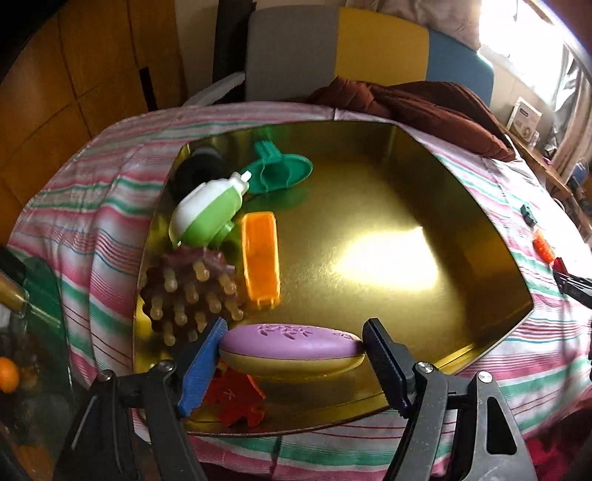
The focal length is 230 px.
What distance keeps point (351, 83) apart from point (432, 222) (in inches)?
13.65

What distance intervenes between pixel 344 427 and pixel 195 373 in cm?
10.7

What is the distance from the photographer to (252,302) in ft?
0.519

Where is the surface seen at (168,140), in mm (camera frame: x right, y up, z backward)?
(-232, 219, -332)

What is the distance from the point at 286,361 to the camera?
0.087m

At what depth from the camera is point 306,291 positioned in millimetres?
173

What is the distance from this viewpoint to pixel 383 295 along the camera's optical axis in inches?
6.74

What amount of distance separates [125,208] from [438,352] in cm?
37.6

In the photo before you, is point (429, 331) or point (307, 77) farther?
point (307, 77)

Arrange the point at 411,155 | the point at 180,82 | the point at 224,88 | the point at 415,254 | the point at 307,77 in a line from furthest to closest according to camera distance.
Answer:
the point at 180,82 → the point at 307,77 → the point at 224,88 → the point at 411,155 → the point at 415,254

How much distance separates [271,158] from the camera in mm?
210

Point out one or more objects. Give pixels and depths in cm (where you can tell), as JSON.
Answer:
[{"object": "orange case", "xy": [261, 259], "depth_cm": 16.0}, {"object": "green funnel", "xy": [278, 172], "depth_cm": 22.5}, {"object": "brown spiky brush", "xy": [192, 292], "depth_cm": 11.1}, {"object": "gold tray", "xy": [389, 229], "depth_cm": 20.8}, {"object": "glass table", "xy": [33, 333]}]

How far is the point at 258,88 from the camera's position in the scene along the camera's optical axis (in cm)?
77.9

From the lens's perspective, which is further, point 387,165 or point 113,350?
point 387,165

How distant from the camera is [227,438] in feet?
0.370

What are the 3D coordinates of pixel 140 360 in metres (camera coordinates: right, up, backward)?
(-0.087, -0.058, -0.098)

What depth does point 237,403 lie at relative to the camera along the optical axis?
0.113m

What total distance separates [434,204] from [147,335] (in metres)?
0.297
